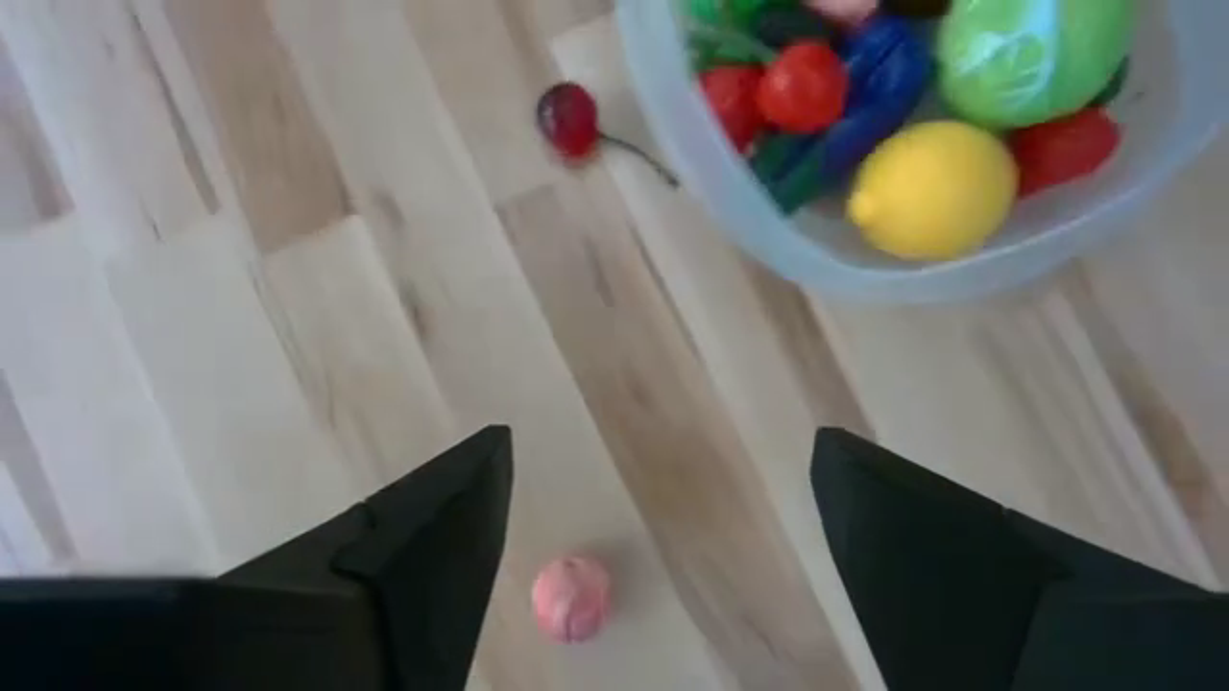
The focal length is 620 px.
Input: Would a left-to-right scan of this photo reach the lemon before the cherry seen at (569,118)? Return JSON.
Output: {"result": "no"}
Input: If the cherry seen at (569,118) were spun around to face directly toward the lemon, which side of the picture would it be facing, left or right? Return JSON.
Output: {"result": "right"}
